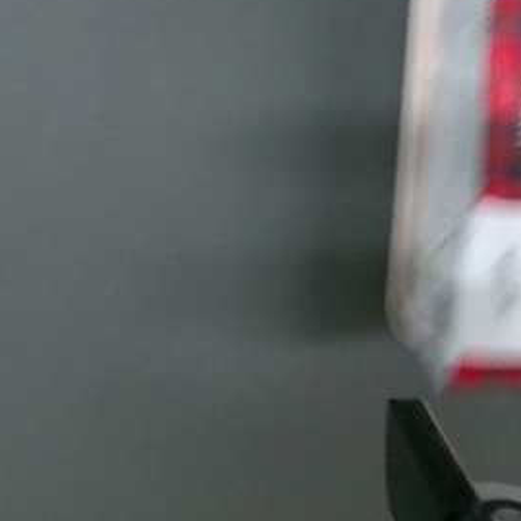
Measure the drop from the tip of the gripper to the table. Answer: The tips are 27.2 cm up.
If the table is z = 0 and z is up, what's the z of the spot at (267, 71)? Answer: Its height is 0.0 cm.
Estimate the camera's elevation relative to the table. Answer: The camera is at 42.2 cm.
